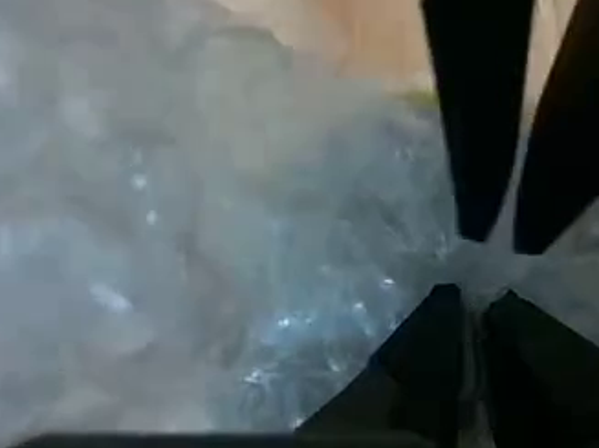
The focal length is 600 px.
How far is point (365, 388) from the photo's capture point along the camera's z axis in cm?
6.7

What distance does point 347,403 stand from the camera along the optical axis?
6.4 centimetres

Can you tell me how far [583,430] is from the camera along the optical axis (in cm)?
5.6

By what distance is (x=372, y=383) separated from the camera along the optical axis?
2.66 inches

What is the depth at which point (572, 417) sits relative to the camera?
0.058 m

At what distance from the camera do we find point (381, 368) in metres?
0.071

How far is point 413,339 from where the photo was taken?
7.9 cm

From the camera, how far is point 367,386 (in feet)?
0.220
